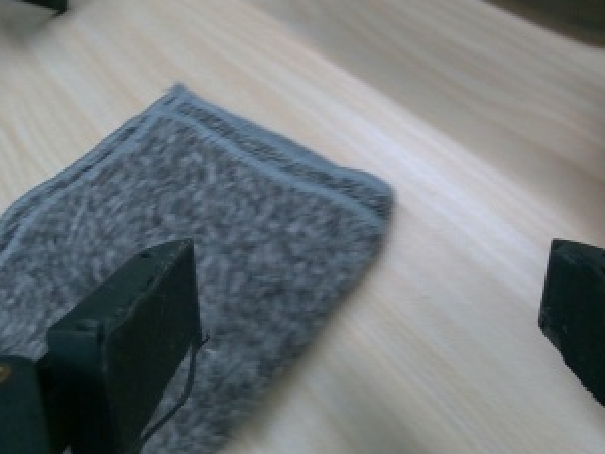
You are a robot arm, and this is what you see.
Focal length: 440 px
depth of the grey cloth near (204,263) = 16.8 centimeters
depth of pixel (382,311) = 16.9 centimeters
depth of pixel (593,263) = 7.8 centimeters
